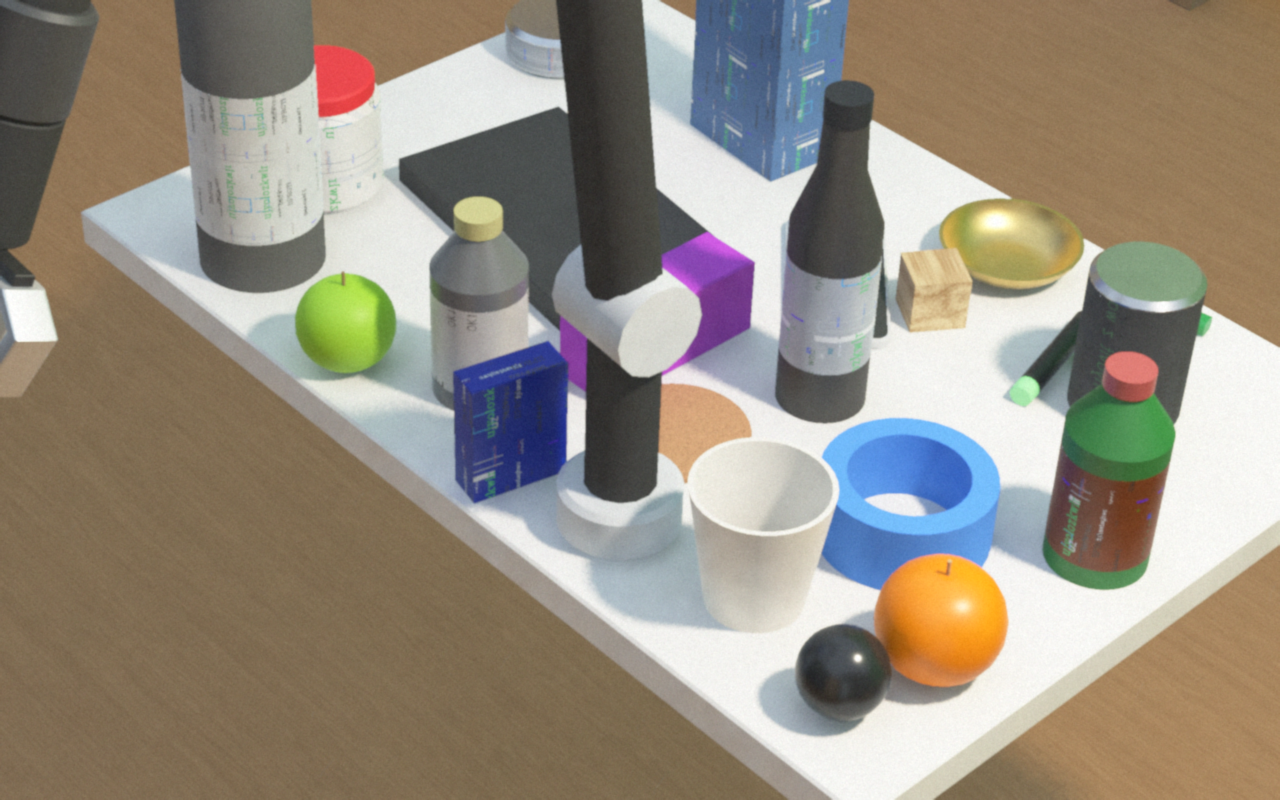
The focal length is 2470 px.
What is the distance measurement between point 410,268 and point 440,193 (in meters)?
0.070

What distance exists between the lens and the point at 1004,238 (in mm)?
1767

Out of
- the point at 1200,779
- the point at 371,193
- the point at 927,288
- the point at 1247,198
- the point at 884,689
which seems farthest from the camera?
the point at 1247,198

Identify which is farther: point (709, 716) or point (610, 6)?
point (709, 716)

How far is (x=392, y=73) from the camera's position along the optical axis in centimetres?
314.2

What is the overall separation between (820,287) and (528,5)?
51.6 cm

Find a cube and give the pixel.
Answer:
[933, 290]

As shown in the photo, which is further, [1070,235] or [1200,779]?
[1200,779]

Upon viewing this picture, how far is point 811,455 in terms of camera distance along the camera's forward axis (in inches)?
56.64

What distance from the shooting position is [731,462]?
4.759 ft

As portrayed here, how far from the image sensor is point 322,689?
2283 millimetres

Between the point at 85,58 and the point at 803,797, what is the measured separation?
22.73 inches

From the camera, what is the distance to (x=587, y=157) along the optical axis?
132.4cm

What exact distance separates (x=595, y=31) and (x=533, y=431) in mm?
332

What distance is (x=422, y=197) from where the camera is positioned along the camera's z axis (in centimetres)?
178.4

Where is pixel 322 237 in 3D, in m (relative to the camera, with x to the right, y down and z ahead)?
(-0.220, -0.113, 1.711)

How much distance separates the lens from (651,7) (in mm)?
2021

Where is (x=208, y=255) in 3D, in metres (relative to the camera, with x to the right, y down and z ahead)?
(-0.296, -0.099, 1.693)
